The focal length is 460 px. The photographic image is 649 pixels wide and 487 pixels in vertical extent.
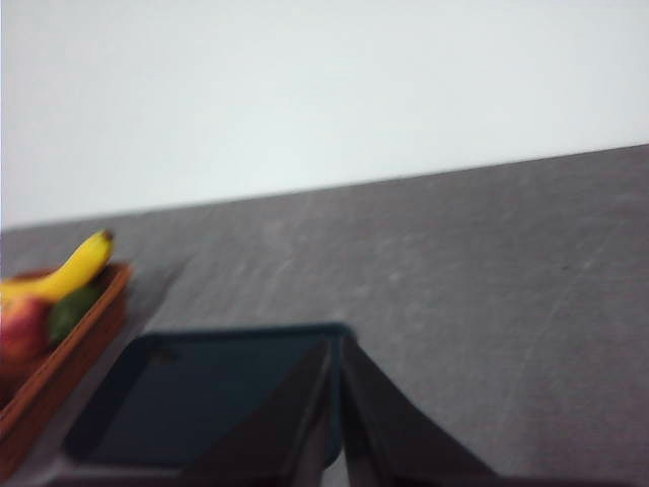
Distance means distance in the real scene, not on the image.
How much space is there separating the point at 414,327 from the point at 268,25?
482 millimetres

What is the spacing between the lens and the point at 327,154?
76.0 cm

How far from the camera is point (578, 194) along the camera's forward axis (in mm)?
609

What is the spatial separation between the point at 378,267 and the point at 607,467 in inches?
12.16

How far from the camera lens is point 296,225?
0.70 m

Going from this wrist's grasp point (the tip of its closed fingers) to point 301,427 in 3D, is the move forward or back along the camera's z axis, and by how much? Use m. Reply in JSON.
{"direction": "back", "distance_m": 0.045}

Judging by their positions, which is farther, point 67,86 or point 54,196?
point 54,196

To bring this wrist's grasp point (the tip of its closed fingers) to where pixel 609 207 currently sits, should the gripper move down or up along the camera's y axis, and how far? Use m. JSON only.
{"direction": "up", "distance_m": 0.073}

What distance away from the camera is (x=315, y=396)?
0.09 metres

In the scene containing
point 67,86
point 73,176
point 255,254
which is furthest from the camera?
point 73,176

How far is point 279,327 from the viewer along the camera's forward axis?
0.50 m

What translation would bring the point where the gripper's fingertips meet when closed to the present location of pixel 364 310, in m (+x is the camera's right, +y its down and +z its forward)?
(0.034, 0.047, 0.381)

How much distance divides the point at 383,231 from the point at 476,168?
0.696ft

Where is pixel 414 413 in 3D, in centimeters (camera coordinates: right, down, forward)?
(1.5, 3.1, 8.3)

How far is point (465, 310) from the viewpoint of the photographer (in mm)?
471

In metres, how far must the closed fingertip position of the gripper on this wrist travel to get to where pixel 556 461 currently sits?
0.29

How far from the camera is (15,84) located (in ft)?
2.54

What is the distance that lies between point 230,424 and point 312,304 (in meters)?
0.17

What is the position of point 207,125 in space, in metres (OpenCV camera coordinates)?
(-0.209, -0.195, 0.764)

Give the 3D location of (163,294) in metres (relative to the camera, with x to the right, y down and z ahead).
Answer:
(-0.227, 0.071, 0.616)

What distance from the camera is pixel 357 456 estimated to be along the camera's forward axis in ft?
0.31

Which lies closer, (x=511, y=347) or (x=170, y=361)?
(x=511, y=347)

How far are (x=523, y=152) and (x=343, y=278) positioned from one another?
369 millimetres

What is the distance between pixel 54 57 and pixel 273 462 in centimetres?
86.8

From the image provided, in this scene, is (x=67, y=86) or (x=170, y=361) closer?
(x=170, y=361)

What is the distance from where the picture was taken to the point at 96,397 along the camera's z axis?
0.48 metres

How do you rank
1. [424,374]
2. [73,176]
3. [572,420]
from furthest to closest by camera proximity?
[73,176] > [424,374] > [572,420]
